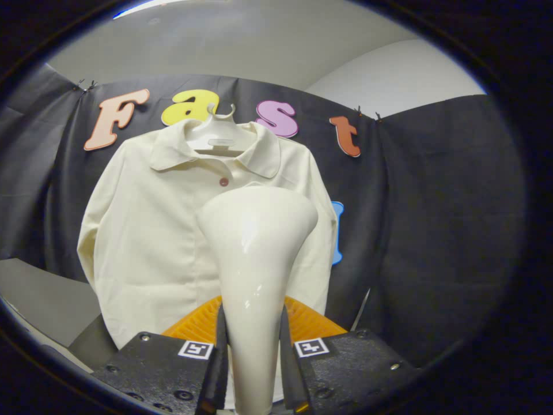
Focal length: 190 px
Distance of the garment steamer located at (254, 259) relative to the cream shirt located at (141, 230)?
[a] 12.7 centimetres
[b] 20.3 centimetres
[b] 20.3 centimetres
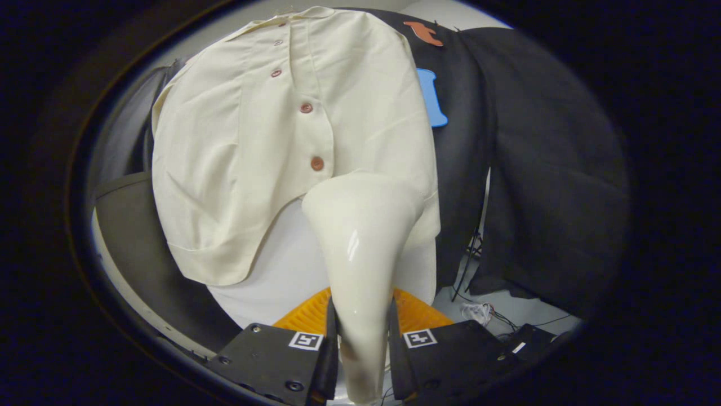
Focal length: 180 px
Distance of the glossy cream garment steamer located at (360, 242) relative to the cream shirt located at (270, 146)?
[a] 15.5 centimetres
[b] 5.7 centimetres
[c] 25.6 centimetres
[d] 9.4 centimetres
[a] 15.5 centimetres
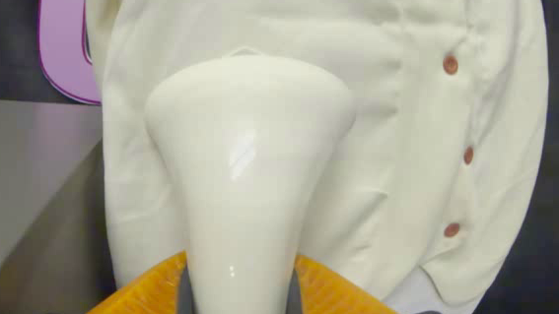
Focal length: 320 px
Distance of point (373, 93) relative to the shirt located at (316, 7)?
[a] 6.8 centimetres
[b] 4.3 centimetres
[a] 6.8 centimetres
